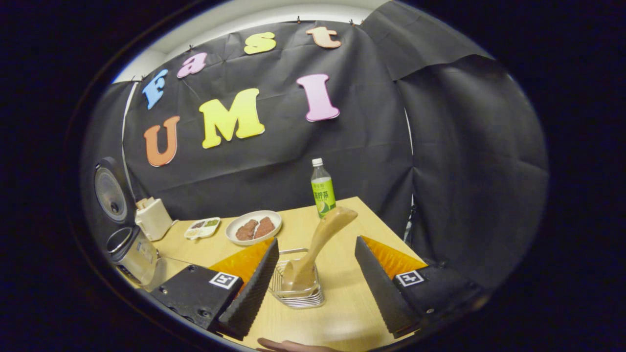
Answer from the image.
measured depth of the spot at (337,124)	0.70 m
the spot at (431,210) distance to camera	0.67 m
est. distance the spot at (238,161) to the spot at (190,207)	0.43 m
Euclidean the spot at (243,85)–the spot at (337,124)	0.55 m
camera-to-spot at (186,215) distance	0.66 m
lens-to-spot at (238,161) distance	0.70 m
